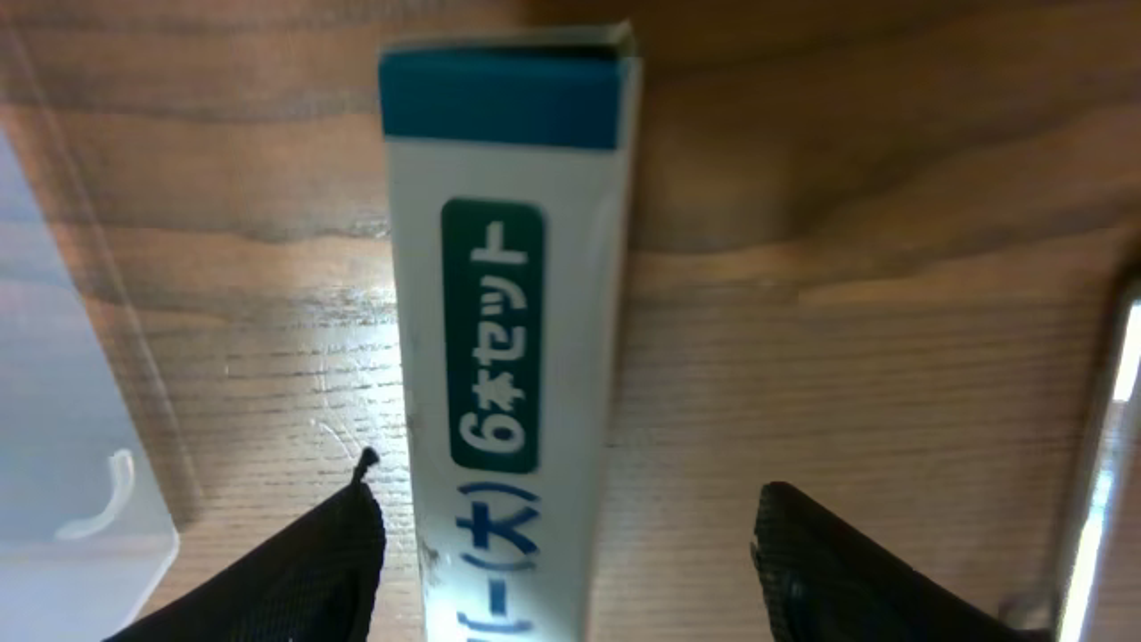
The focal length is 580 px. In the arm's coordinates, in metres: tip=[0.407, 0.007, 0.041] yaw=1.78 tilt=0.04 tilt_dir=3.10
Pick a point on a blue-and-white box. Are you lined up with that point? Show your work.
Blue-and-white box: pixel (508, 109)
Where the gripper would land: (563, 377)
Error right in the picture ≈ -0.004 m
Error up in the picture ≈ 0.066 m
Picture right, in the arm's axes = (cos(yaw), sin(yaw)) = (cos(1.78), sin(1.78)) = (-0.208, 0.978)
Picture up, in the arm's axes = (-sin(yaw), cos(yaw)) = (-0.978, -0.208)
Move = error right · picture right + error up · picture up = -0.004 · (-0.208, 0.978) + 0.066 · (-0.978, -0.208) = (-0.064, -0.018) m
New position = tip + move = (0.407, 0.007) + (-0.064, -0.018) = (0.343, -0.011) m
Distance to move = √((-0.064)² + (-0.018)²) = 0.066 m
Lined up (within 0.02 m)? 0.066 ≥ 0.02, so no
